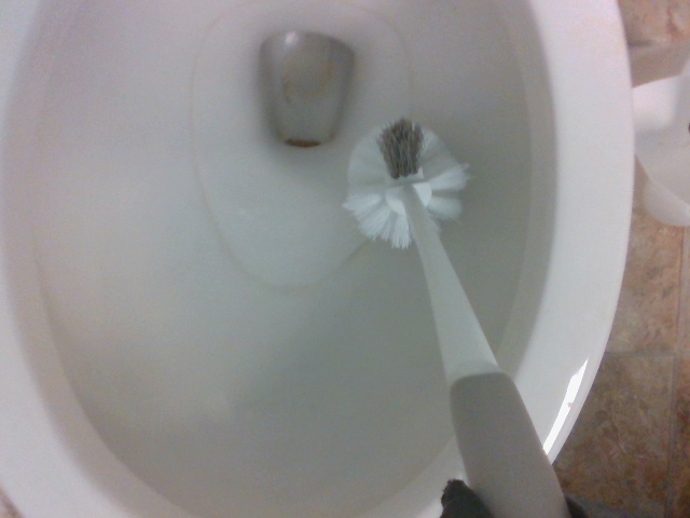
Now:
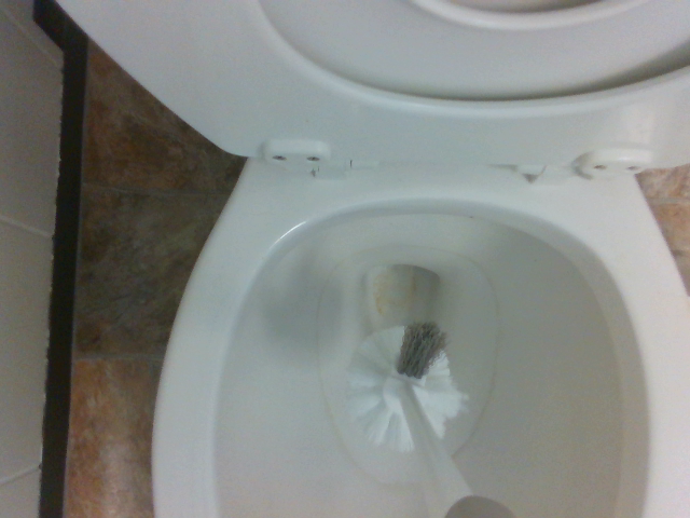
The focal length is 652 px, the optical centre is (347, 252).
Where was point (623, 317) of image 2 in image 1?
[526, 119]
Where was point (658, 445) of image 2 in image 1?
[555, 273]
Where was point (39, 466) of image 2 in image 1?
out of view
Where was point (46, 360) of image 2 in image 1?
out of view
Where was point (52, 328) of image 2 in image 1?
out of view
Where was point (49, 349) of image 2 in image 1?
out of view
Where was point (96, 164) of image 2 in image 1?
out of view
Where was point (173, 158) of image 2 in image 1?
out of view
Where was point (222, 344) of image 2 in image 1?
[1, 142]
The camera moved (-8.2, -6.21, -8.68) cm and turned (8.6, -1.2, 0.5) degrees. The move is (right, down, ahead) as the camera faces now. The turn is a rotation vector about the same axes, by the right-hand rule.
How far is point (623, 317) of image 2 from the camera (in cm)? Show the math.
Same point in image 1: (526, 119)
Lens distortion: small
Without the rotation = (526, 119) rotated by (-8.6, 1.2, -0.5) degrees = (536, 217)
Parallax in y = 217 - 317 = -100 px
Pixels from centre = 217 - 252 = -35 px
Depth = (focal length * move down - pixels from centre * move ahead) / parallax = (652 * (-6.21) - (-35) * (-8.68)) / (-100) = (-4048.92 - 303.8) / (-100) = -4352.72 / (-100) = 43.5 cm
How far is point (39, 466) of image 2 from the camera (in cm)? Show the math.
Same point in image 1: out of view, so can't triangulate
Estimated depth ~ 69.2 cm
